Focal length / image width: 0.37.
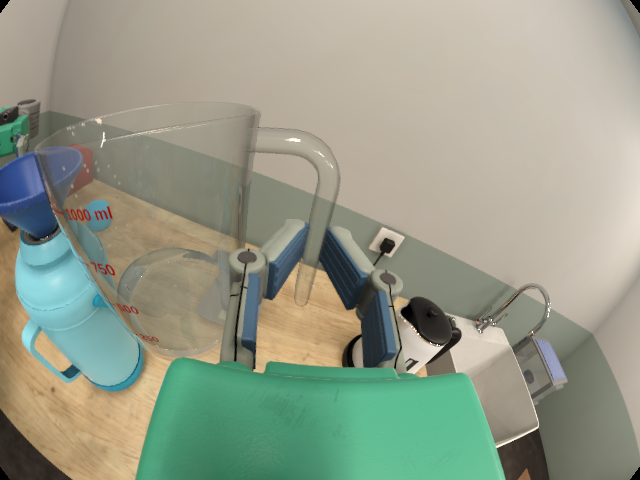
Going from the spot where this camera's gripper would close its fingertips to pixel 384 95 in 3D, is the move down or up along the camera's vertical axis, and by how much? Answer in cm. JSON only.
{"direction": "up", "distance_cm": 34.5}

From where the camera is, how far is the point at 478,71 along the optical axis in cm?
39.4

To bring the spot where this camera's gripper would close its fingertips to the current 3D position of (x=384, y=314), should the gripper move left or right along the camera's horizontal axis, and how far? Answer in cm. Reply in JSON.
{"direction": "right", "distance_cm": 2.7}

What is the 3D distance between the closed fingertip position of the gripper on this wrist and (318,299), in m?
0.54

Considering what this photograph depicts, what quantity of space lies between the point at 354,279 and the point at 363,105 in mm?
520

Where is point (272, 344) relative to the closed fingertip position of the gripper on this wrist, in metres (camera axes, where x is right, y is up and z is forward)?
(-0.101, -0.225, 0.351)

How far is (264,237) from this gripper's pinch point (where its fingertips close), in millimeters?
612

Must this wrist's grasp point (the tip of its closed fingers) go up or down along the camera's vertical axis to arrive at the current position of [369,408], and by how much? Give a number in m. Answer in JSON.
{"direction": "down", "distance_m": 0.027}

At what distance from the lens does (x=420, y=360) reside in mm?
385

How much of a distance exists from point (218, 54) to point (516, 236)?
1.08 m

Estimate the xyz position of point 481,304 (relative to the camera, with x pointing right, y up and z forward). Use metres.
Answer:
(0.712, -0.284, 0.846)

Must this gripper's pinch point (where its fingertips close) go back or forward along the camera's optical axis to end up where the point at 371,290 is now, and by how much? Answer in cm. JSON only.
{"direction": "back", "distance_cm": 3.0}

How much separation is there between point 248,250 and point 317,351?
19.16 inches

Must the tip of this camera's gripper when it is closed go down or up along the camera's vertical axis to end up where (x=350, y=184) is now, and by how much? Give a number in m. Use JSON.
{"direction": "up", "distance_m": 0.151}

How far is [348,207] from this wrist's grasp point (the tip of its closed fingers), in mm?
531

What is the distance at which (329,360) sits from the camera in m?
0.50

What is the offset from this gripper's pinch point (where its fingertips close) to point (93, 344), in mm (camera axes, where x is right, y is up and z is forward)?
(-267, -120, 42)

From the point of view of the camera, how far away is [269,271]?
95 mm

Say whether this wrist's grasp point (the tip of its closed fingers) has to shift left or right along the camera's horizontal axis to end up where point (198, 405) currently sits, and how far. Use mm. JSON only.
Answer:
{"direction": "left", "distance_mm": 18}

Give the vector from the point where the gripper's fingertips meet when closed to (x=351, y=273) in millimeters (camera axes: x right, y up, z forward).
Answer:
(17, -10, -24)
